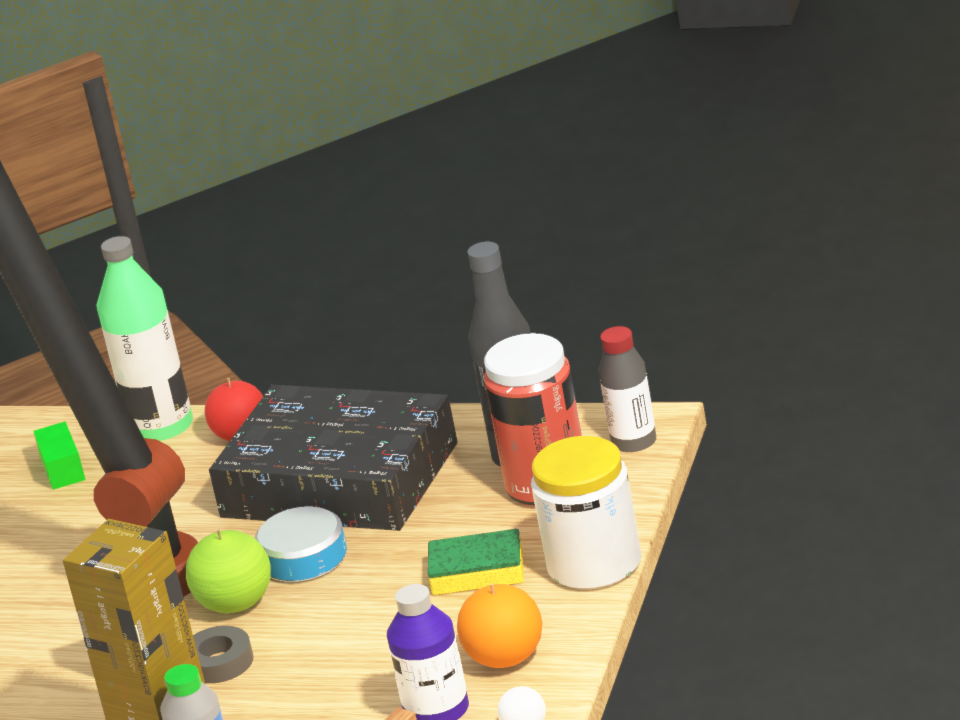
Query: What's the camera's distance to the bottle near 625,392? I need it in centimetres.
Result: The bottle near 625,392 has a depth from the camera of 341 centimeters.
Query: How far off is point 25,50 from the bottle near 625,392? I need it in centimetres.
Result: The segment joining the bottle near 625,392 and point 25,50 has a length of 267 centimeters.
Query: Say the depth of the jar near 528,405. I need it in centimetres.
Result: From the look of it, the jar near 528,405 is 332 centimeters from the camera.
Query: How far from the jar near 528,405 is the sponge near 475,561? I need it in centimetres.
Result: In the real scene, the sponge near 475,561 and the jar near 528,405 are separated by 16 centimeters, point to point.
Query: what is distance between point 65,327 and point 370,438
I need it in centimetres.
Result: The segment joining point 65,327 and point 370,438 has a length of 35 centimeters.
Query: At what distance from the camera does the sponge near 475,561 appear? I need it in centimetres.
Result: The range from the camera to the sponge near 475,561 is 328 centimeters.
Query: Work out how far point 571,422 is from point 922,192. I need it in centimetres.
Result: The 3D distance between point 571,422 and point 922,192 comes to 244 centimeters.
